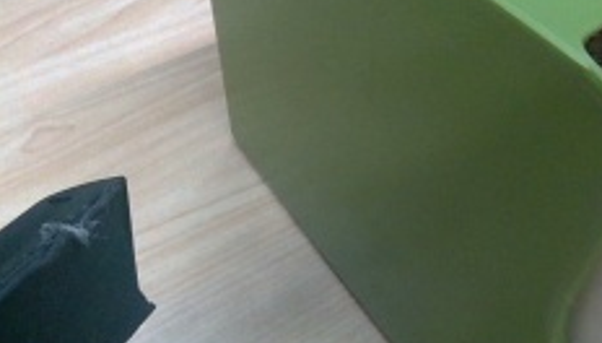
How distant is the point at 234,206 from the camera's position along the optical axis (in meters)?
0.216

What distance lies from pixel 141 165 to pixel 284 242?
68mm

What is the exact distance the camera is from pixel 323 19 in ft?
0.413

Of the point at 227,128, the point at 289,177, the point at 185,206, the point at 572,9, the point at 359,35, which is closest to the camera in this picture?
the point at 572,9

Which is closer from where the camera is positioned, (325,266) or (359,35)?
(359,35)

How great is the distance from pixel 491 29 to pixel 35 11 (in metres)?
0.267

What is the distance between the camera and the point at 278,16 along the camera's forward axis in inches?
5.73

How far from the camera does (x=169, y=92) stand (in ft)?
0.833

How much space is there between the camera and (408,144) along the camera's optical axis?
11.7cm

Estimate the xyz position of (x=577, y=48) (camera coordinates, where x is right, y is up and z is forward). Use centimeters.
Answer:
(3.7, 1.6, 7.3)

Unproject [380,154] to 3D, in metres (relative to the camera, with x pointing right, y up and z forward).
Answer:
(0.018, 0.004, 0.129)

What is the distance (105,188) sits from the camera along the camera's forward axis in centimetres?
8.5

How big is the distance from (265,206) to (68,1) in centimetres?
16.4

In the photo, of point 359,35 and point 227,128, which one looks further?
point 227,128

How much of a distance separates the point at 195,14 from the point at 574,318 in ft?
0.783

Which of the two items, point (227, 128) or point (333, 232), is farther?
point (227, 128)

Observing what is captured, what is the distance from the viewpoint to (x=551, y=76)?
0.250 feet

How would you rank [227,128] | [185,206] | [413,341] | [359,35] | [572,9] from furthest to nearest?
[227,128] > [185,206] > [413,341] > [359,35] > [572,9]

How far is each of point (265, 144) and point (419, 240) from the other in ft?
0.272

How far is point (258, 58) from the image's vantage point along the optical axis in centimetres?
16.9

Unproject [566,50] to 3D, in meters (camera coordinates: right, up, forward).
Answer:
(0.035, 0.016, 0.073)

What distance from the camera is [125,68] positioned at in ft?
0.865

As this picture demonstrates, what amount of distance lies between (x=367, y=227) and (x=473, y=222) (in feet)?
0.162
